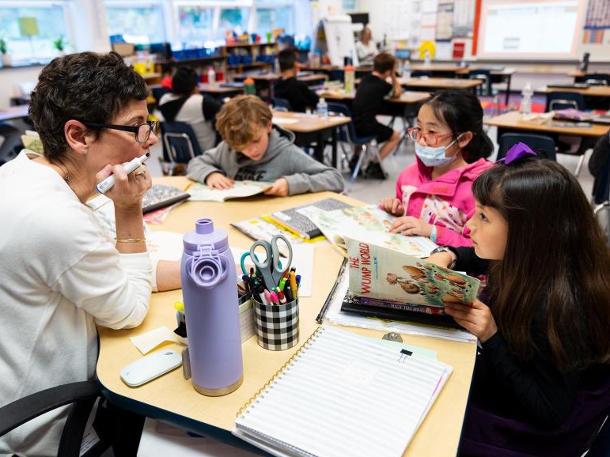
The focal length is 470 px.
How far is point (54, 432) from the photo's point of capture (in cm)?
102

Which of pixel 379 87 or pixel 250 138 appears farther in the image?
pixel 379 87

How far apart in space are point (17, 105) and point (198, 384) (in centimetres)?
662

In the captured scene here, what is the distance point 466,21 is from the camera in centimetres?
908

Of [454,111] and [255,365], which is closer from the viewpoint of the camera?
[255,365]

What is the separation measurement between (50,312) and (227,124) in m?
1.33

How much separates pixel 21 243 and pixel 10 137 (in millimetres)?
4855

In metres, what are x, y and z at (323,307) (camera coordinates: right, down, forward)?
(0.05, 0.20, 1.20)

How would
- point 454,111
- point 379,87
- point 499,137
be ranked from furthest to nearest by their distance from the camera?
point 379,87 > point 499,137 > point 454,111

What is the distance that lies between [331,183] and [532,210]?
1160 mm

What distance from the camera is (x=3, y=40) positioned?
19.7 ft

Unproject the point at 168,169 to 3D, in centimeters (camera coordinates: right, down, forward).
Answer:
(-131, -56, 440)

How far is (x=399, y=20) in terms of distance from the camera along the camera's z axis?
9.90 metres

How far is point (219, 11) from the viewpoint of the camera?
847 cm

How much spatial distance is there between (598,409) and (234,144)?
1.66 meters

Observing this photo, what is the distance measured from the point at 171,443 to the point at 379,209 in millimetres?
1180

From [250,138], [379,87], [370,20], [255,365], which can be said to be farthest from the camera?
[370,20]

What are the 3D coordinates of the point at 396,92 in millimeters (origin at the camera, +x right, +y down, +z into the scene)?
(1065, -1591, 5482)

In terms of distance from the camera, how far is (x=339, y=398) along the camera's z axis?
0.85 m

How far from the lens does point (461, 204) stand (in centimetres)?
172

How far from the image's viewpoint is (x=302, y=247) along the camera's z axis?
5.02 feet

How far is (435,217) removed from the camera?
5.73 feet

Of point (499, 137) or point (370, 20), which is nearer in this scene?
point (499, 137)
